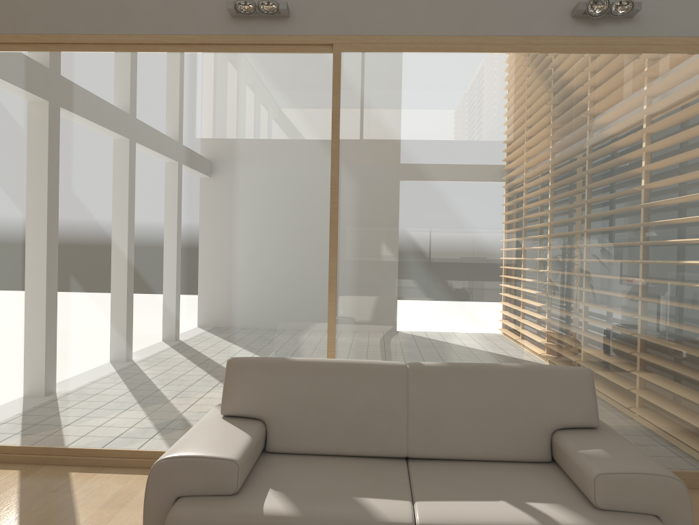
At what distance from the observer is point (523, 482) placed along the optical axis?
2.51 meters

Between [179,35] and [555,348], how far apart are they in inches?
118

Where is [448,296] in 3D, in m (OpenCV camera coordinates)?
(0.60, 0.21, 3.70)

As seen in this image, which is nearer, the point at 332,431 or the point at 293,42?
the point at 332,431

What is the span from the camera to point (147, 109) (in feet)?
12.4

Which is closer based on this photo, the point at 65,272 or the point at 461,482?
the point at 461,482

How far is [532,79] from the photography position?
366cm

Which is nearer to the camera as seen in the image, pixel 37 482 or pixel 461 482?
pixel 461 482

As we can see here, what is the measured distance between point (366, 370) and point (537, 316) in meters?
1.32

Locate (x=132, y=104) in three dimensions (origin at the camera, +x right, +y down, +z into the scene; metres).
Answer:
(-1.36, -0.99, 3.79)

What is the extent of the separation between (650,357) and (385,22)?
8.47 feet

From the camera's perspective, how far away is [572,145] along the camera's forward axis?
3.65 metres

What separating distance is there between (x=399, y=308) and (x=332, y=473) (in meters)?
1.34

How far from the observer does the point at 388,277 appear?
3.71 meters

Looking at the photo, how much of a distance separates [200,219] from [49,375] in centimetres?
139

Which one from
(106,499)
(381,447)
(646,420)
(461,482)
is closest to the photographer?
(461,482)

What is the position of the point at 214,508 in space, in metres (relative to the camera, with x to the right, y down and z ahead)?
(-0.50, 0.91, 2.23)

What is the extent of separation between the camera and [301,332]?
376 centimetres

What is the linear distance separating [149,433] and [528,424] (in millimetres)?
2349

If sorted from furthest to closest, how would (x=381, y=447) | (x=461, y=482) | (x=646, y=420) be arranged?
(x=646, y=420), (x=381, y=447), (x=461, y=482)

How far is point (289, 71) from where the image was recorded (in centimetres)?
375

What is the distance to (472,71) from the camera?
12.1 feet

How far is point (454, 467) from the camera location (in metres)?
2.69
